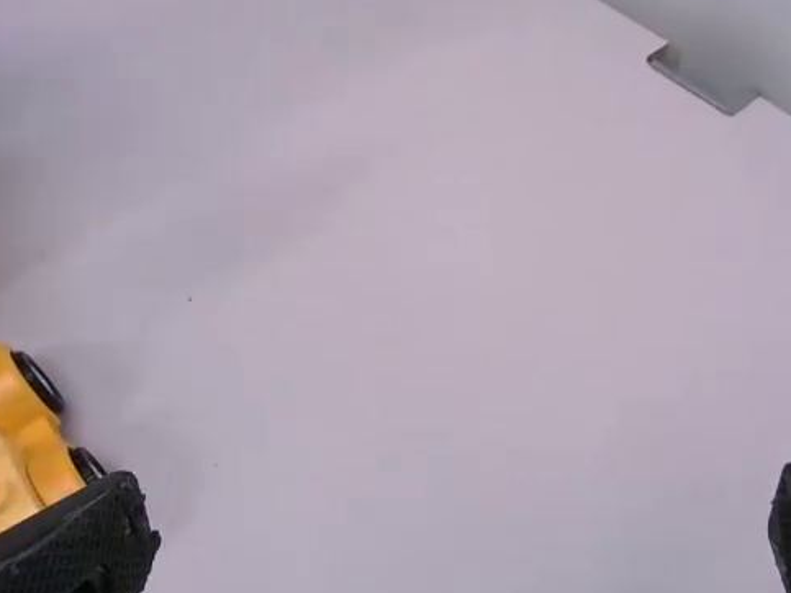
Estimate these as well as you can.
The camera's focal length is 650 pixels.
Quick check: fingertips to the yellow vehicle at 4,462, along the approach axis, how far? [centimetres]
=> 7.6
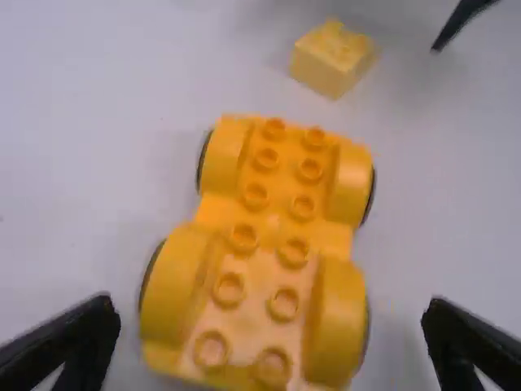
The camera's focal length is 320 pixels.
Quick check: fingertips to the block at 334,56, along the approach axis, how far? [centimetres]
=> 10.5
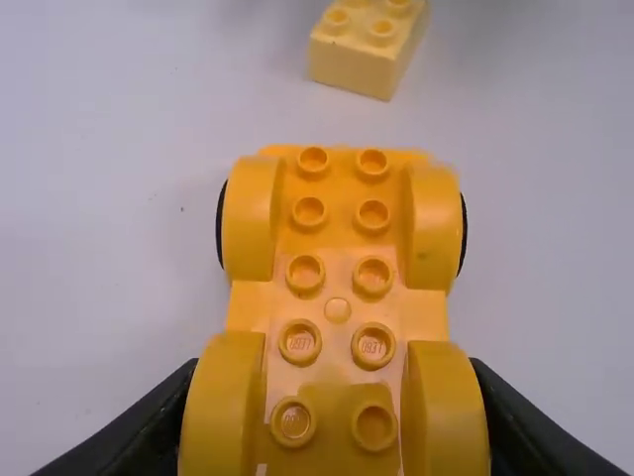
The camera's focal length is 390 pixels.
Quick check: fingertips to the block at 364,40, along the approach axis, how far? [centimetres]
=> 7.9
